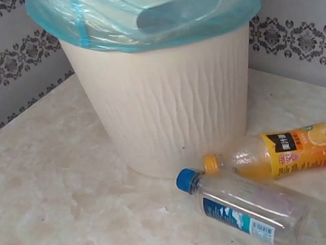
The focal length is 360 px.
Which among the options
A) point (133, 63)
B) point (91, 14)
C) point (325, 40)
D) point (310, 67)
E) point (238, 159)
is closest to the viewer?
point (91, 14)

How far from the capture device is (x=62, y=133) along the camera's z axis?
661 millimetres

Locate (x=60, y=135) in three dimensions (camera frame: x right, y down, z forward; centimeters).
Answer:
(-19.4, 2.6, 65.6)

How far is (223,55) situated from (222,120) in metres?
0.10

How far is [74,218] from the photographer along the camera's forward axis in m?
0.51

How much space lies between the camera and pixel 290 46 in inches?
24.47

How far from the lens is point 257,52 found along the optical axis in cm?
67.1

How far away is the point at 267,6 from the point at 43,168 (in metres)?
0.46

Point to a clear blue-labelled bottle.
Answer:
(256, 210)

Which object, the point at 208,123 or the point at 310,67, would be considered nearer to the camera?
the point at 208,123

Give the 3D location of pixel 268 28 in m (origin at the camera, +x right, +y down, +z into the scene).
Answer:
(0.179, -0.160, 0.626)

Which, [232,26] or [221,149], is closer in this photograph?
[232,26]

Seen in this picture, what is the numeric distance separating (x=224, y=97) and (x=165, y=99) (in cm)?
8.5

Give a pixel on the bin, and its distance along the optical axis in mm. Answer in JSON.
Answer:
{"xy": [165, 97], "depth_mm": 412}

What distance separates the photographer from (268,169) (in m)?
0.46

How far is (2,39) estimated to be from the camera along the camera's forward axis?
2.406 ft

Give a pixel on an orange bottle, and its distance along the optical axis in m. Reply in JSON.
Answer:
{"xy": [301, 147], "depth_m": 0.457}

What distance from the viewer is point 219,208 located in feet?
1.40

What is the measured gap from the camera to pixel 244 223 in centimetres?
41.1

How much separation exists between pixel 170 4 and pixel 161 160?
0.748 feet
